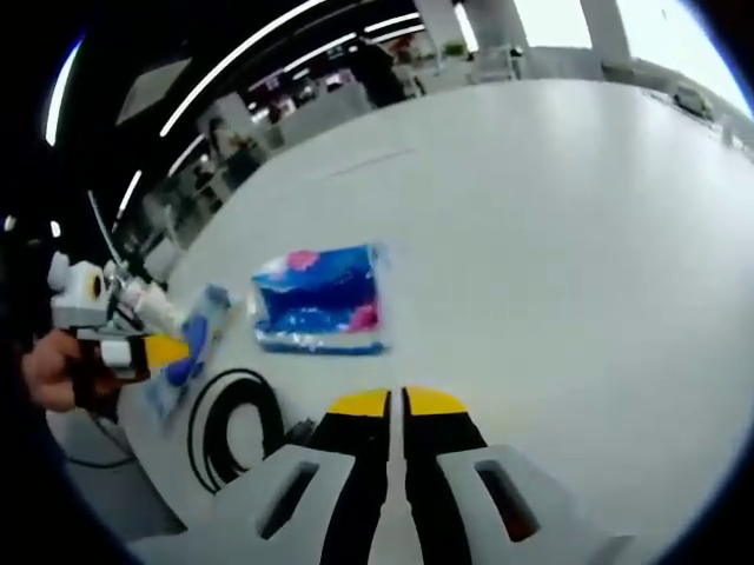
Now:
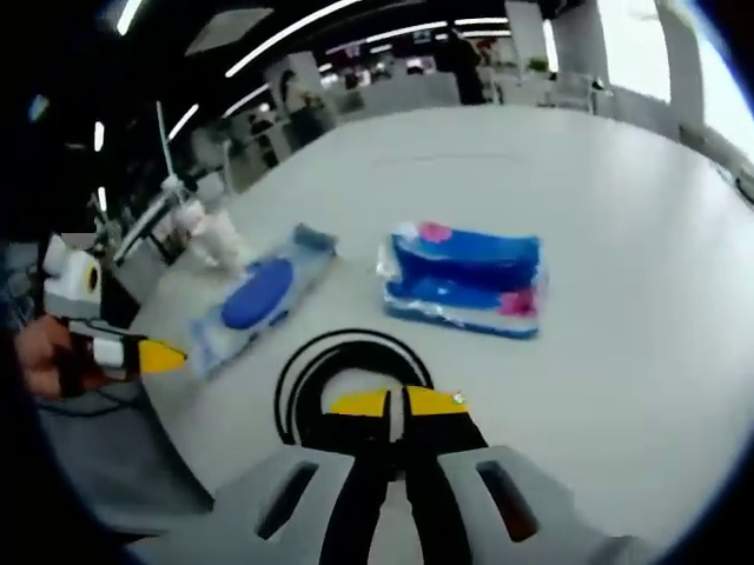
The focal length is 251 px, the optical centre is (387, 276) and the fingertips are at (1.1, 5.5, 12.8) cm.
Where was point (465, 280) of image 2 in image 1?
[322, 303]
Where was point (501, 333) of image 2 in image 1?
[350, 352]
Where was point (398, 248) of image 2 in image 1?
[261, 288]
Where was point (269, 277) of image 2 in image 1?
[191, 335]
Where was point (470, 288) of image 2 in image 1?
[326, 311]
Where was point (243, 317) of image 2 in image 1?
[179, 374]
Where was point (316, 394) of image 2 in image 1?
[222, 435]
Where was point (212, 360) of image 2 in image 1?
[163, 416]
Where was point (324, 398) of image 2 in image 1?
[229, 437]
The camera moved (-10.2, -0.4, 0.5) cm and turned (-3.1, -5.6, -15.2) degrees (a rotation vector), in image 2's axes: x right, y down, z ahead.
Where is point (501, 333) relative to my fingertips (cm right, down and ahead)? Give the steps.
Match in image 1: (350, 352)
Lens distortion: too large to triangulate
Depth: about 16.3 cm
Right of the camera: about 8.1 cm
Down from the camera: about 4.1 cm
Offset = (right, down, depth) - fingertips = (8.1, 4.1, 16.3) - (1.1, 5.5, 12.8) = (7.0, -1.4, 3.5) cm
Between the fingers? no
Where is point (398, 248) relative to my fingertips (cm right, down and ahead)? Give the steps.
Match in image 1: (261, 288)
Lens distortion: too large to triangulate
Depth: about 21.2 cm
Right of the camera = (x - centre x) * depth / focal length = (398 - 387) * 21.2 / 251 = 0.9 cm
Down from the camera = (y - centre y) * depth / focal length = (248 - 276) * 21.2 / 251 = -2.4 cm
Offset = (right, down, depth) - fingertips = (0.9, -2.4, 21.2) - (1.1, 5.5, 12.8) = (-0.2, -7.9, 8.4) cm
Between the fingers? no
